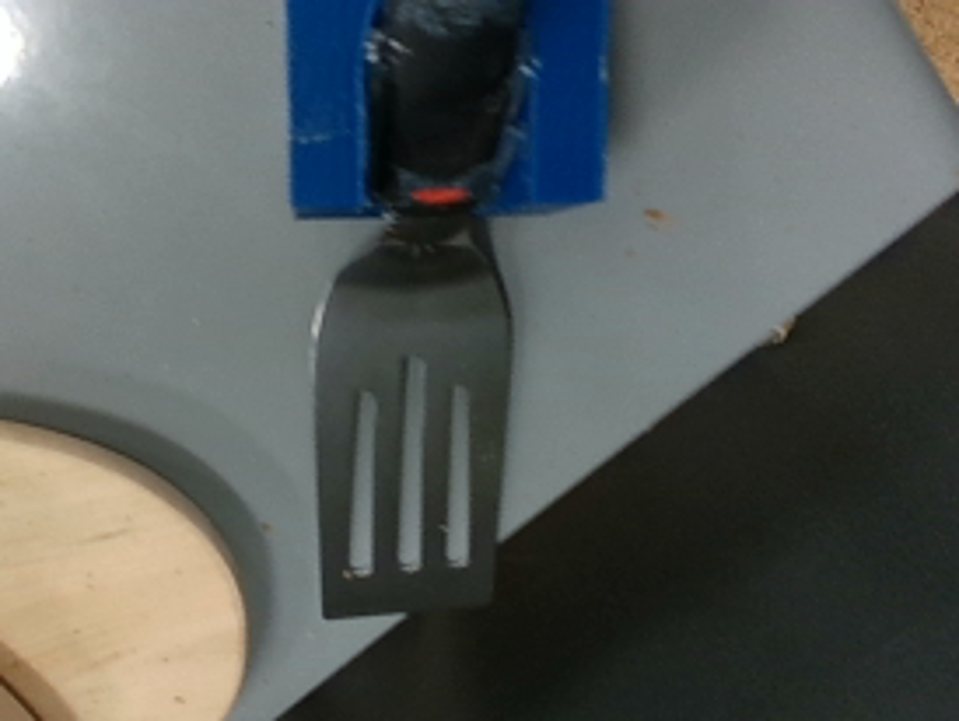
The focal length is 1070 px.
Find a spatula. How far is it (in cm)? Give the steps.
Location: (411, 351)
Opposite edges: (324, 305), (509, 313)
Apparent size = √((509 − 324)² + (313 − 305)²) = 185 px
True size ≈ 3.9 cm
Depth = focal length × true size ÷ apparent size = 1070 × 3.9 ÷ 185 = 22.6 cm
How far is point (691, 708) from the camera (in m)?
0.378
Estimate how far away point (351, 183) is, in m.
0.162
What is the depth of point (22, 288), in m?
0.213
